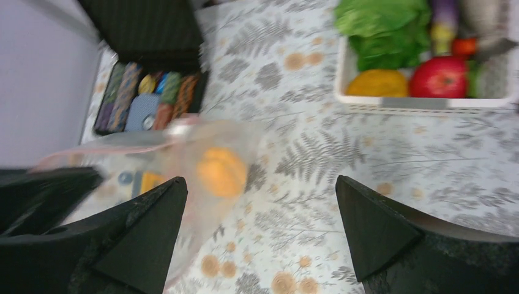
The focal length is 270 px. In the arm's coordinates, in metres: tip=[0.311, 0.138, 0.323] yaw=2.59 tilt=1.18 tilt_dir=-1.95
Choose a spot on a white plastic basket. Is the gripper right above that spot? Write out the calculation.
White plastic basket: at (498, 84)
Going straight down, the gripper lands at: (338, 208)
Offset right in the image: about 0.213 m
Offset up in the image: about 0.142 m
Image right, in the arm's axes = (cos(yaw), sin(yaw)) = (cos(2.59), sin(2.59)) = (-0.852, 0.524)
Image up, in the arm's axes = (-sin(yaw), cos(yaw)) = (-0.524, -0.852)
Move = offset right * image right + offset up * image up = 0.213 * (-0.852, 0.524) + 0.142 * (-0.524, -0.852) = (-0.256, -0.009) m
New position = tip + move = (0.311, 0.138) + (-0.256, -0.009) = (0.055, 0.129) m
Length of the move = sqrt((-0.256)^2 + (-0.009)^2) = 0.256 m
Lined up (within 0.02 m)? 0.256 >= 0.02, so no
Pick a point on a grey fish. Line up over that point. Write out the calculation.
Grey fish: at (483, 12)
Going straight down, the gripper lands at: (338, 208)
Offset right in the image: about 0.217 m
Offset up in the image: about 0.246 m
Image right, in the arm's axes = (cos(yaw), sin(yaw)) = (cos(2.59), sin(2.59)) = (-0.852, 0.524)
Image up, in the arm's axes = (-sin(yaw), cos(yaw)) = (-0.524, -0.852)
Move = offset right * image right + offset up * image up = 0.217 * (-0.852, 0.524) + 0.246 * (-0.524, -0.852) = (-0.314, -0.096) m
New position = tip + move = (0.311, 0.138) + (-0.314, -0.096) = (-0.003, 0.042) m
Length of the move = sqrt((-0.314)^2 + (-0.096)^2) = 0.328 m
Lined up already (within 0.02 m)? 0.328 >= 0.02, so no
